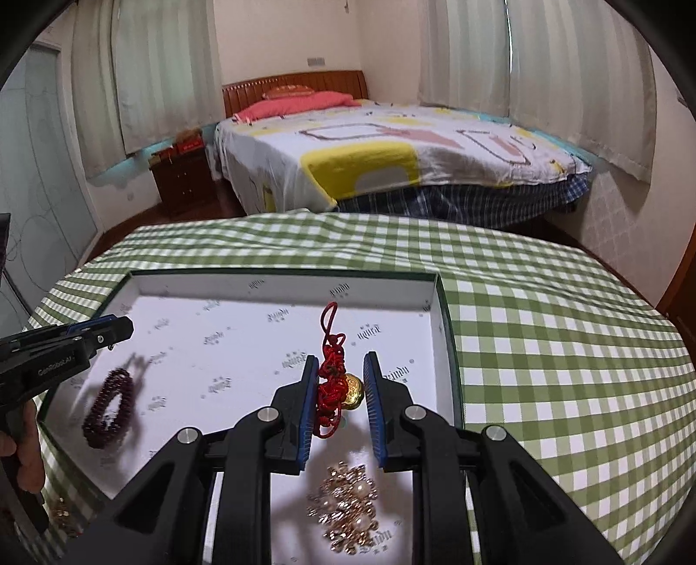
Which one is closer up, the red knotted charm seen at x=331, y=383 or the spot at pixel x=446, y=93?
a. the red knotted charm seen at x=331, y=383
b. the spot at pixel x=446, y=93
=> a.
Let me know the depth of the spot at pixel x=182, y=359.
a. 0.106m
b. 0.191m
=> b.
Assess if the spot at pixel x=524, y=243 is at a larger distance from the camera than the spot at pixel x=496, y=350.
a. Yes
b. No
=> a.
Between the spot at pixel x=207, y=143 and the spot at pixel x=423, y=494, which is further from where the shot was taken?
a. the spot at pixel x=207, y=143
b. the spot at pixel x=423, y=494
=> a.
